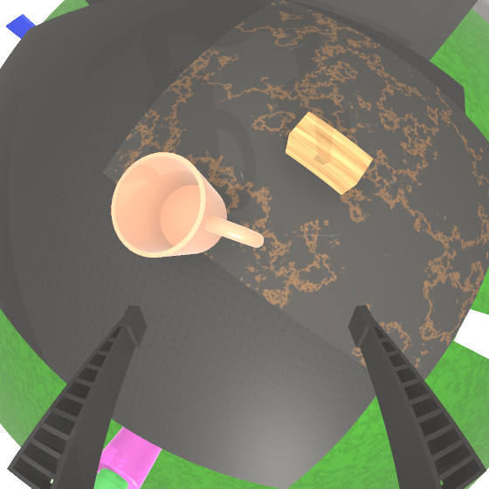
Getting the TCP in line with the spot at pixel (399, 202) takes 15.0 cm right and 2.9 cm up.
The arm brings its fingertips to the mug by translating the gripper 7.0 cm left, 1.4 cm up and 11.8 cm forward.
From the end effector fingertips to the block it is 13.5 cm.
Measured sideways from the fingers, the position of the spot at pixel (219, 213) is 2.1 cm left.
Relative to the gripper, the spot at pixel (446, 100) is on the right.
